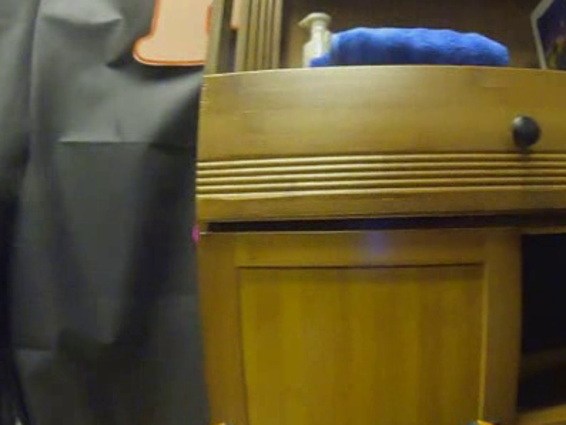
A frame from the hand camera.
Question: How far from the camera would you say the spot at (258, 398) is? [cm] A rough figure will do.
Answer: The spot at (258, 398) sits about 37 cm away.

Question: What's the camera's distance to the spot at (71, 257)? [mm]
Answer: Roughly 678 mm from the viewpoint.

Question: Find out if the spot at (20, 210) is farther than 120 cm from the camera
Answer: No

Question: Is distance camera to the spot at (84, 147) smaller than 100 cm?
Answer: Yes

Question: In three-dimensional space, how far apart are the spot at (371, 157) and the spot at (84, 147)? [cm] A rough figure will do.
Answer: Roughly 55 cm in a straight line.

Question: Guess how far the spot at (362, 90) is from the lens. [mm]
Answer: Roughly 356 mm.

